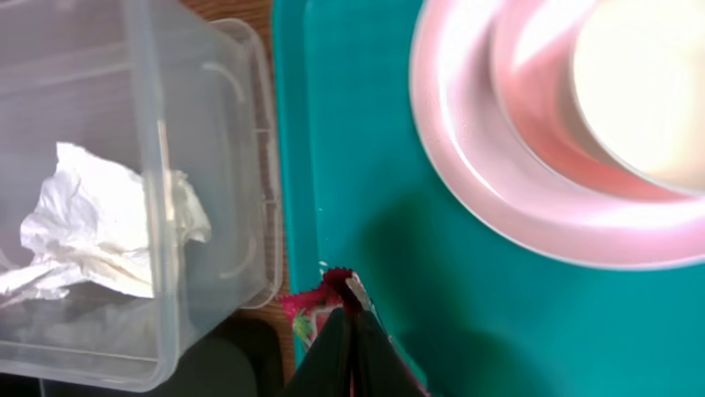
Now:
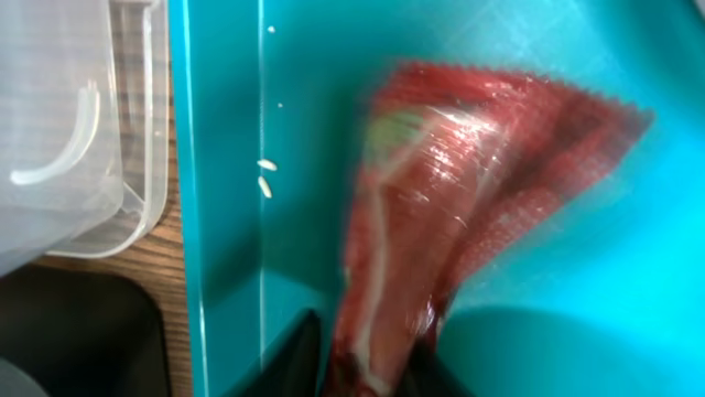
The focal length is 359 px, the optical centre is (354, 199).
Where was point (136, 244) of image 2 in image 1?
[268, 303]
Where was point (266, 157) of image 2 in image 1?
[323, 260]
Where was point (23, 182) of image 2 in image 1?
[225, 277]
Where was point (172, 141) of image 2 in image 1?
[284, 256]
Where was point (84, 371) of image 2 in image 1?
[253, 357]
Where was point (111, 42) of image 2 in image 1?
[262, 219]
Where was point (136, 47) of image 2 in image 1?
[271, 220]
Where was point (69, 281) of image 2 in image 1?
[240, 322]
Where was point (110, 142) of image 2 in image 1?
[260, 258]
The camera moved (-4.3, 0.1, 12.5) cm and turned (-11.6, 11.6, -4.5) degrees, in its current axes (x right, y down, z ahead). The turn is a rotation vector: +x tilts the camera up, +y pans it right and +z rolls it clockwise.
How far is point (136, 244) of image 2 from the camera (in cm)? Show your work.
Same point in image 1: (268, 303)
Lens distortion: small
Without the rotation = (268, 303) rotated by (11.6, -11.6, 4.5) degrees = (185, 222)
Parallax in x = 185 − 136 = 49 px
Pixels from centre = 185 − 354 = -169 px
Depth = (focal length × move right − pixels from centre × move ahead) ÷ parallax = (359 × (-4.3) − (-169) × 12.5) ÷ 49 = (-1543.7 − (-2112.5)) ÷ 49 = 568.8 ÷ 49 = 11.6 cm
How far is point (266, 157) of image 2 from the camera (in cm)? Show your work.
Same point in image 1: (323, 260)
Lens distortion: small
Without the rotation = (323, 260) rotated by (11.6, -11.6, 4.5) degrees = (246, 182)
Parallax in y = 182 − 157 = 25 px
Pixels from centre = 182 − 199 = -17 px
Depth = (focal length × move down − pixels from centre × move ahead) ÷ parallax = (359 × 0.1 − (-17) × 12.5) ÷ 25 = (35.9 − (-212.5)) ÷ 25 = 248.4 ÷ 25 = 9.9 cm
